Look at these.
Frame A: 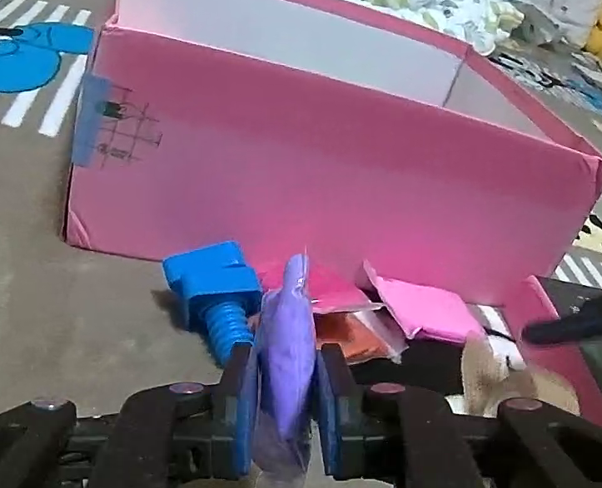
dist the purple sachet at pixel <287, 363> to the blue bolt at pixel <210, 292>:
111 mm
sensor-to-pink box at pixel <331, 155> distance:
275 mm
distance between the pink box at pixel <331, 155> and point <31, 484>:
221 mm
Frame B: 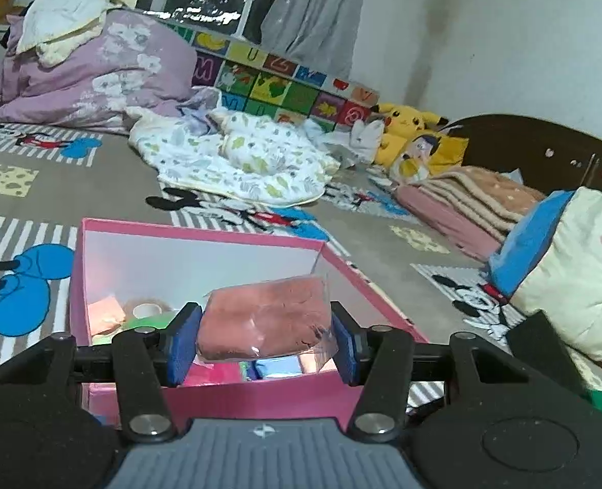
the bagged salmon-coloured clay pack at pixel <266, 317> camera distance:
148 mm
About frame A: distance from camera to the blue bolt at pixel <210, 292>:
243 mm
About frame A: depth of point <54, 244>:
270 mm
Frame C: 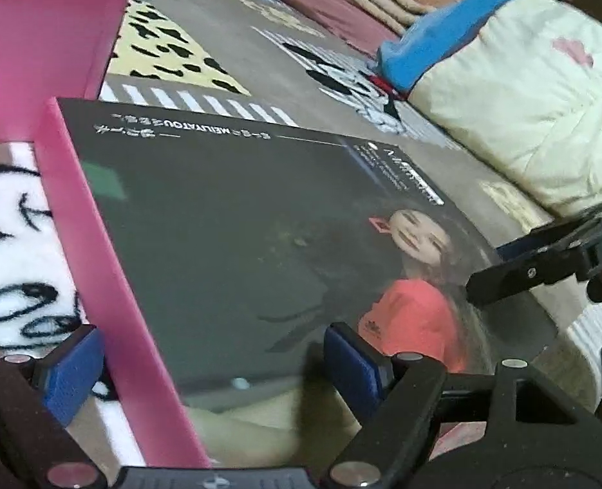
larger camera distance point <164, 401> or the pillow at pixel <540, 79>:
the pillow at pixel <540, 79>
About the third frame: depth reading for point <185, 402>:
123 mm
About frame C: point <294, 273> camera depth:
192 mm
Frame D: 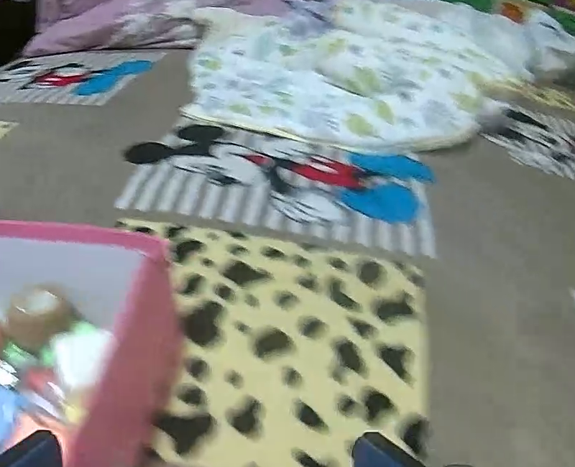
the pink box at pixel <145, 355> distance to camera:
315 mm
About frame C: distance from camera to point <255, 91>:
436 mm
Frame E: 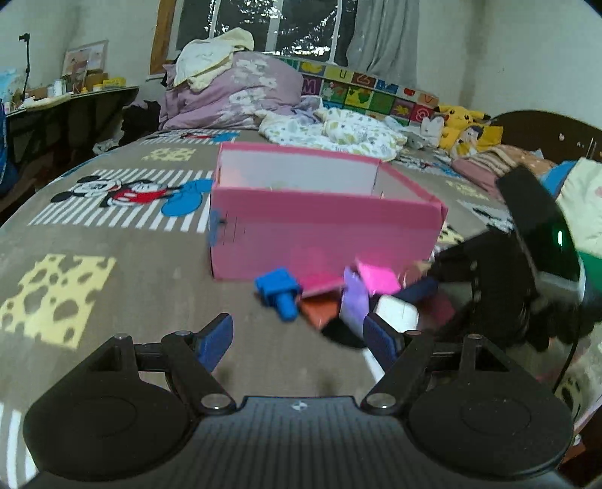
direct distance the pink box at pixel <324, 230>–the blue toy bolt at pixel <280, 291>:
80 mm
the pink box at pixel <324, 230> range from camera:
292 mm
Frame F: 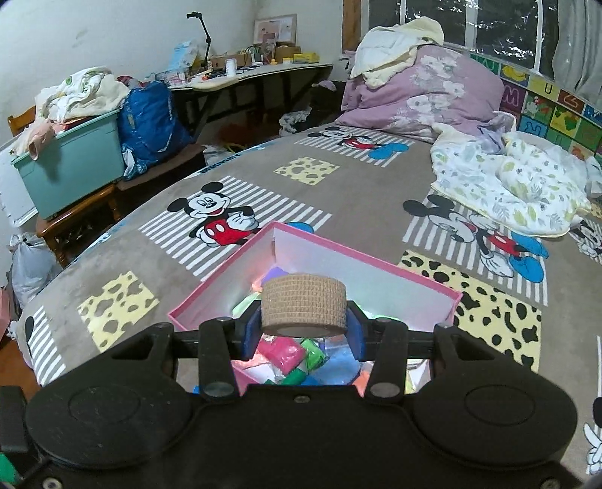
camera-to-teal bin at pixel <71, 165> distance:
773 mm
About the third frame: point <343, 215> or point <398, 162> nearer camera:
point <343, 215>
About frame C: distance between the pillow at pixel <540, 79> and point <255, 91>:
522 mm
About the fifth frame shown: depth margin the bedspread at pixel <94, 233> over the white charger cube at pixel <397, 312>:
72 mm
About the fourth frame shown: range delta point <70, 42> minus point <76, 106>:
259 mm
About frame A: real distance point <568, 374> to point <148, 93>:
241 mm
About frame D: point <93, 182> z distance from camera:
610 mm
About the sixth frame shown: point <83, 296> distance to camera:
413 mm
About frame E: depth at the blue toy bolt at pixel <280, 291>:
262 mm
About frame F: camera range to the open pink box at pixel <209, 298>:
336 mm
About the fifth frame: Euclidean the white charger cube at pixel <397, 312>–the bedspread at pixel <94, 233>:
400 mm
